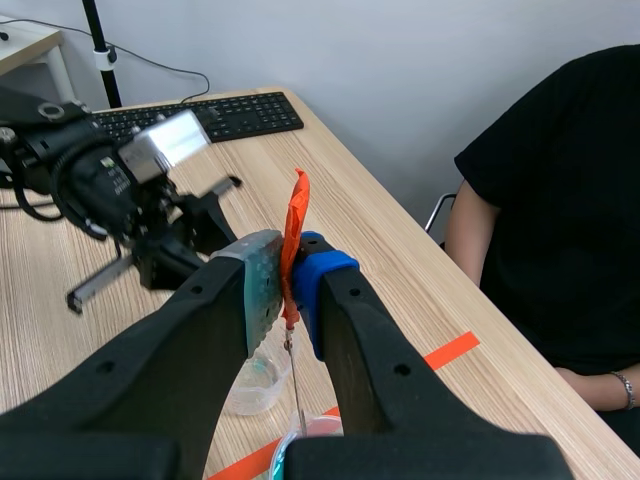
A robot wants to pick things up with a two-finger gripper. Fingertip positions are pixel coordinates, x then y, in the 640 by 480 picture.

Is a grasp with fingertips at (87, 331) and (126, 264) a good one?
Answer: No

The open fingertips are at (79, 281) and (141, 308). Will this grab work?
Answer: Yes

